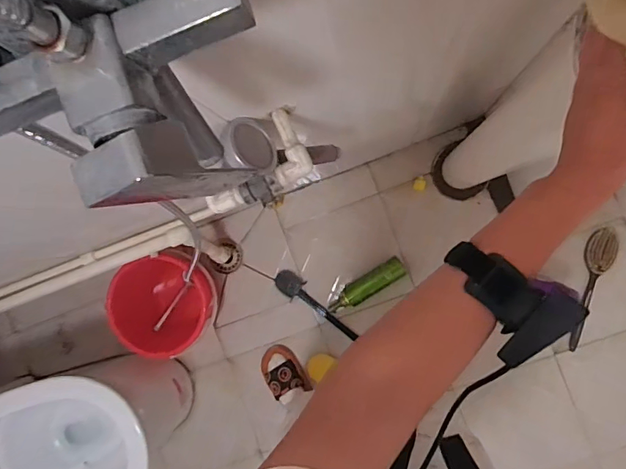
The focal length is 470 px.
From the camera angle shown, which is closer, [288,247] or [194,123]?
[194,123]

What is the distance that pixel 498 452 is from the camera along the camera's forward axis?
1.343 metres

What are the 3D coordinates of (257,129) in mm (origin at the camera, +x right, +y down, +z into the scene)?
(-73, -139, 621)

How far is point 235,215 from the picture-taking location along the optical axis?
1355 millimetres

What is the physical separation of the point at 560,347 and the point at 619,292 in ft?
0.729

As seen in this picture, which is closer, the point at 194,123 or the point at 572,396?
the point at 194,123

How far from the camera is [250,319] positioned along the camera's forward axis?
4.588ft

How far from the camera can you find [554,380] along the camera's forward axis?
131.5 cm

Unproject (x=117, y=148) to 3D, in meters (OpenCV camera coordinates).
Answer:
(-0.094, -0.042, 0.230)

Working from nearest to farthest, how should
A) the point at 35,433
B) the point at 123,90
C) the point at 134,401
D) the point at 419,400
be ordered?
the point at 123,90
the point at 419,400
the point at 35,433
the point at 134,401

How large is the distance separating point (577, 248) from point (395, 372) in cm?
126.3

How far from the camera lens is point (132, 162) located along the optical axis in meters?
0.231

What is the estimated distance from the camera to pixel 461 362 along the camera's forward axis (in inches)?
13.97

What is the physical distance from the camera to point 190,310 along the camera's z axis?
137.3 cm

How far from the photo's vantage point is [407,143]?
4.333 feet

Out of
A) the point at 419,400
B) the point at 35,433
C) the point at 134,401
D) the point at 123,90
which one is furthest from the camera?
the point at 134,401

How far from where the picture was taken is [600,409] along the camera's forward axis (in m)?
1.292

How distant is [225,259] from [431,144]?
66.8cm

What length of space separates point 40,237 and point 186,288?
0.379m

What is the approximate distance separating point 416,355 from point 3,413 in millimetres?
1068

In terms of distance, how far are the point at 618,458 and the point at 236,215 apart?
1284 mm

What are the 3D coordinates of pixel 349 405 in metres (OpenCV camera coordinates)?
(0.026, 0.119, 0.324)
